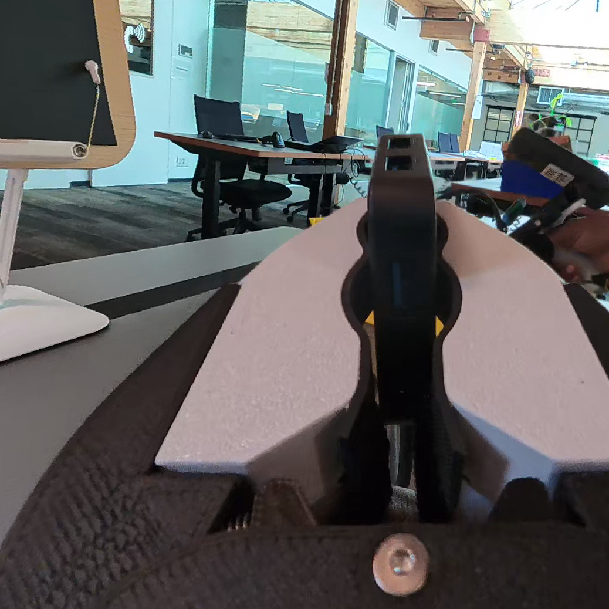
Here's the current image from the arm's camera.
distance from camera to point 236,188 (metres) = 3.178
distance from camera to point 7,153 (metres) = 0.415
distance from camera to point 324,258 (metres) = 0.102
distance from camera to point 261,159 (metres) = 2.662
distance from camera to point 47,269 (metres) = 0.649
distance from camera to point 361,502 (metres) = 0.109
